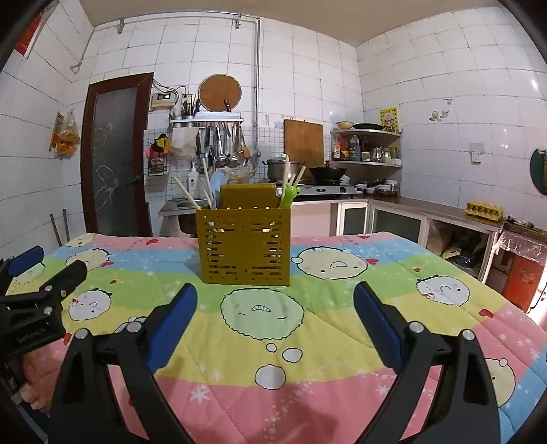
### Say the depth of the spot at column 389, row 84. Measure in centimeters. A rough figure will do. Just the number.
166

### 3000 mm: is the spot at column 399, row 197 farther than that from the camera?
No.

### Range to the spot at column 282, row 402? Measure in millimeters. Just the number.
132

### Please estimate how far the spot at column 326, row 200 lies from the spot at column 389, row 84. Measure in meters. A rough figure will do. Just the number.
1.64

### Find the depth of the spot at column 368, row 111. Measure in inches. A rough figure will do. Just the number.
80

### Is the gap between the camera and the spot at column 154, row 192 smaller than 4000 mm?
Yes.

